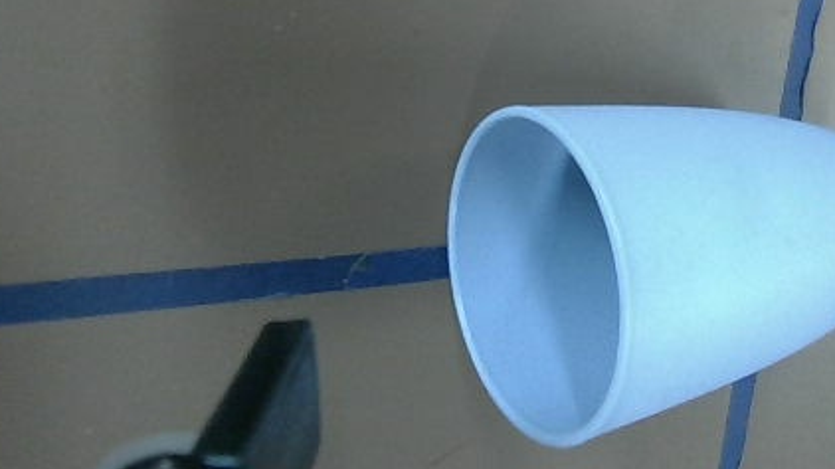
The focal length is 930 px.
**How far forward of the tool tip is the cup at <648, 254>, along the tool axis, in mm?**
21 millimetres.

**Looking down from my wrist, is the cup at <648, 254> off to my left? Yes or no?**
No.

